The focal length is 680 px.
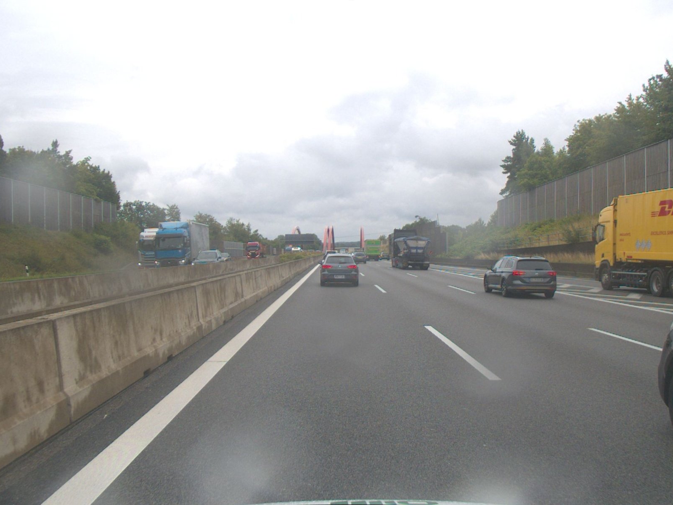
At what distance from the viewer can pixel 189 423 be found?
5998 mm

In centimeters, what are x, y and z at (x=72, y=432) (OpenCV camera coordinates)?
(-217, 141, 563)

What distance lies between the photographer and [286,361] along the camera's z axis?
9293 millimetres

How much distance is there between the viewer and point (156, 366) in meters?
8.61

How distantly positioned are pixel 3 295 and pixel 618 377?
11116mm

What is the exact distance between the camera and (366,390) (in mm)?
7366

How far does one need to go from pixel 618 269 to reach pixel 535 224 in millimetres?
48413

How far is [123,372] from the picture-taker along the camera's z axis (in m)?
7.39

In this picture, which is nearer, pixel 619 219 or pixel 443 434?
pixel 443 434

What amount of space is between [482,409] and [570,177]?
70378 millimetres

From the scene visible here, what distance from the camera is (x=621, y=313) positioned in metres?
17.8

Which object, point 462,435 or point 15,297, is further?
point 15,297

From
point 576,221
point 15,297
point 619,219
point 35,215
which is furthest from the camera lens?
point 35,215

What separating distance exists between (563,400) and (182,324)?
5936mm

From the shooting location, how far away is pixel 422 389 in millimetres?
7537

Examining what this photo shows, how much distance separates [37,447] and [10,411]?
0.37 metres

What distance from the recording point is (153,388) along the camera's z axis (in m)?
7.49

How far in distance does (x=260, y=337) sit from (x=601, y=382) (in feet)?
19.0

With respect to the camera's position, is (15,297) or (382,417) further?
(15,297)

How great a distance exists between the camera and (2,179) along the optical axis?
70.0 metres

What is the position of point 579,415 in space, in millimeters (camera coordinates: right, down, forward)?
(2303, 1469, 6401)

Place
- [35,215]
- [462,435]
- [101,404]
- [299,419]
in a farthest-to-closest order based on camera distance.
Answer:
[35,215], [101,404], [299,419], [462,435]

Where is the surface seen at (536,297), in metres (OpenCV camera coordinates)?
(6.67, 1.42, 22.55)
